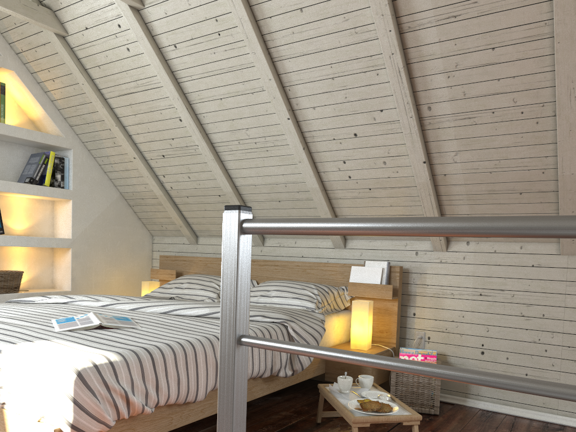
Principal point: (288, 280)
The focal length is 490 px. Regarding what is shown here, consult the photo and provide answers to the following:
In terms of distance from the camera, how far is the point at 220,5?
214 centimetres

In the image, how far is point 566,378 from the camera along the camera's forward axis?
2.33 meters

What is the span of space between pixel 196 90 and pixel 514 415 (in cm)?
229

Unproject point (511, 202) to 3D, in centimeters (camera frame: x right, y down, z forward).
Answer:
(103, -36, 227)

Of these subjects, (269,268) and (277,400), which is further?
(269,268)

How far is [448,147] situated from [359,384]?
113cm

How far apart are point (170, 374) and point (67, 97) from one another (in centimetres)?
226

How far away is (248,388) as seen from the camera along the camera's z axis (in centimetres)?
204

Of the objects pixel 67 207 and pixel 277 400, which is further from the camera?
pixel 67 207

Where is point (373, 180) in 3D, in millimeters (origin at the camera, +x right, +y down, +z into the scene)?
(434, -509, 2517)

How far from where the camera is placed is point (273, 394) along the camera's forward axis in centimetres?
265

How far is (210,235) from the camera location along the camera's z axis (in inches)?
139

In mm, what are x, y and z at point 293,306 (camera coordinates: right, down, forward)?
(32, 139, 2642)

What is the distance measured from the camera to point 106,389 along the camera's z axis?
1372 mm

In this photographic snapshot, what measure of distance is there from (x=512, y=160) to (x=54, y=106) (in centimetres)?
272

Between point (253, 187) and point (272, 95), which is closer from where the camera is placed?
point (272, 95)

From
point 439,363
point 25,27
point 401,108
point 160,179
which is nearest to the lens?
point 401,108

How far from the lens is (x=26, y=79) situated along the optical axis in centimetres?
299

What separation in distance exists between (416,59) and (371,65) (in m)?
0.19

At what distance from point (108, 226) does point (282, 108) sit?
1771 millimetres

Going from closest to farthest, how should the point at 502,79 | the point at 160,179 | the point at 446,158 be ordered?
the point at 502,79 < the point at 446,158 < the point at 160,179

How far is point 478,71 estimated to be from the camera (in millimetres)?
1894

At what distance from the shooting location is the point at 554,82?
1.81m
